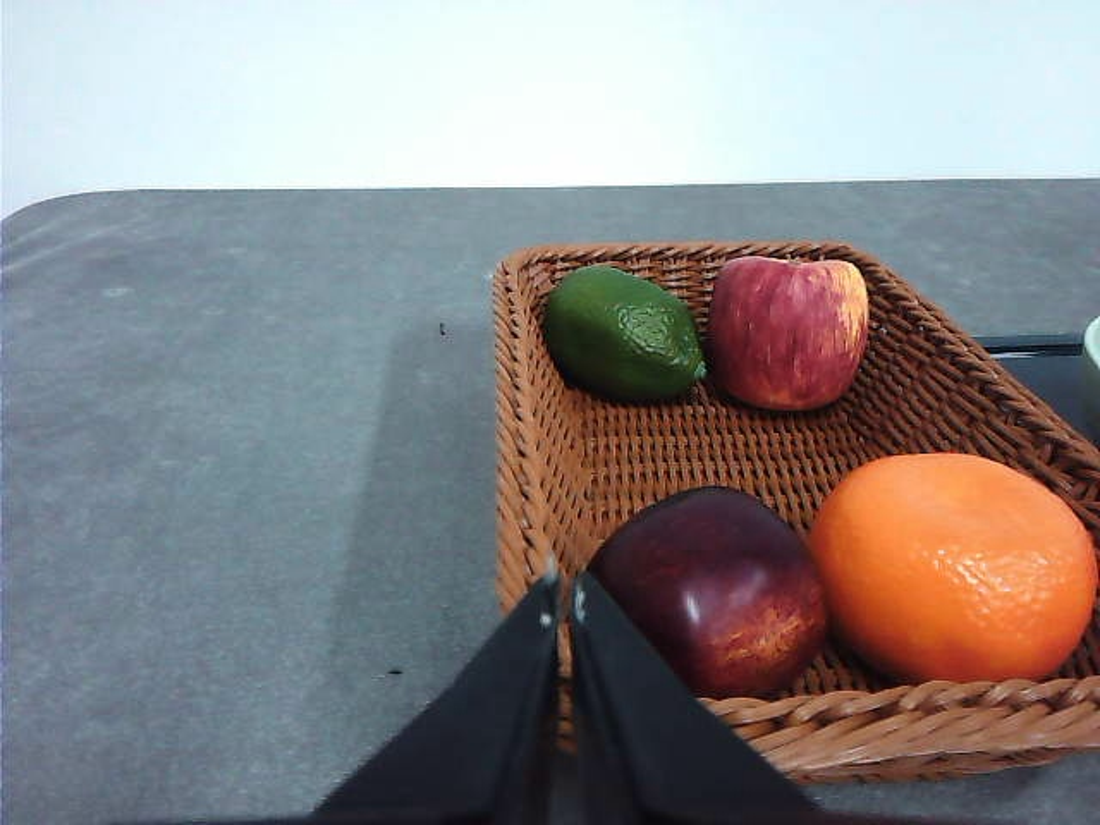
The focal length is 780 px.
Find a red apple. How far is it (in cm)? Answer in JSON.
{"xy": [788, 318], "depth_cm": 33.3}
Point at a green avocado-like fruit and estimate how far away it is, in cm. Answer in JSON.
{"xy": [621, 334], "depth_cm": 34.9}
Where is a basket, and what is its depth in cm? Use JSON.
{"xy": [581, 459], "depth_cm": 33.7}
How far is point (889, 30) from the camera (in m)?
0.672
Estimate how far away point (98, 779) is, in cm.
22.4
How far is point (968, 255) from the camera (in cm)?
58.4
